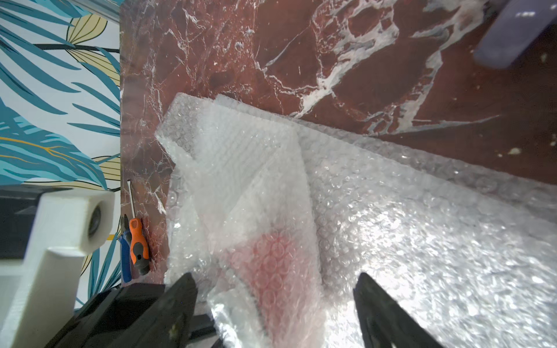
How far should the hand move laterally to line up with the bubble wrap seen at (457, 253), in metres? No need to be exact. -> Roughly 0.12 m to the right.
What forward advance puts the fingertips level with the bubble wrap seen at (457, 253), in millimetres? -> About 34 mm along the axis.
